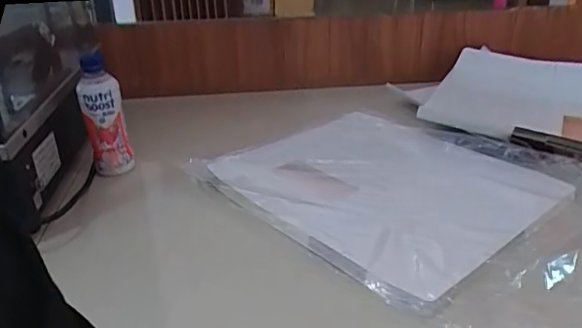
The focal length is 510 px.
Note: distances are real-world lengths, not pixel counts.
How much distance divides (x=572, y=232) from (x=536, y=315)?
0.469 ft

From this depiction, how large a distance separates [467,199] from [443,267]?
152mm

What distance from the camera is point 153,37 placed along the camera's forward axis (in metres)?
1.128

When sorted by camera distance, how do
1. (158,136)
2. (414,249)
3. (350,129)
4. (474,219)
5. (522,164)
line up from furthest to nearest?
(158,136)
(350,129)
(522,164)
(474,219)
(414,249)

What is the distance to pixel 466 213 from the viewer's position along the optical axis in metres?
0.609

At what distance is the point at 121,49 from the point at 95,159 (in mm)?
412

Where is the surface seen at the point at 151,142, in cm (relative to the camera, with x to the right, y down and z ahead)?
(-28.3, -4.3, 104.4)

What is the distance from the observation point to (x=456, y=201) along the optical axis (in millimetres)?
633

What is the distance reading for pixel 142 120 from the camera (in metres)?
1.084

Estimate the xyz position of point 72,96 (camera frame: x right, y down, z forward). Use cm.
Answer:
(-32.2, -10.0, 75.8)

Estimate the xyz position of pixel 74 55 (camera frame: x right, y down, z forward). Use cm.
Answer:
(-35.1, -17.7, 83.4)

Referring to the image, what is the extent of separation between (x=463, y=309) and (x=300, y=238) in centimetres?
19.6

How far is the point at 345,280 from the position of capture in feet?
1.754

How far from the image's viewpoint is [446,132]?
30.62 inches

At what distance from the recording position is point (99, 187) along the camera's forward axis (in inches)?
30.81

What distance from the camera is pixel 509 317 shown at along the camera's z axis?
0.461 meters

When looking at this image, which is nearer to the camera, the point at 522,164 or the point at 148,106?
the point at 522,164

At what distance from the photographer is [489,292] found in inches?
19.18

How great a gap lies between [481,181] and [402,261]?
0.682ft

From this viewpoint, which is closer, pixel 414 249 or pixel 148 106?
pixel 414 249

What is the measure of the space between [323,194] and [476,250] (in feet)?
0.673

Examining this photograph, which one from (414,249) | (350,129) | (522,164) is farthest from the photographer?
(350,129)

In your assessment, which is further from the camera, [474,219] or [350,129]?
[350,129]
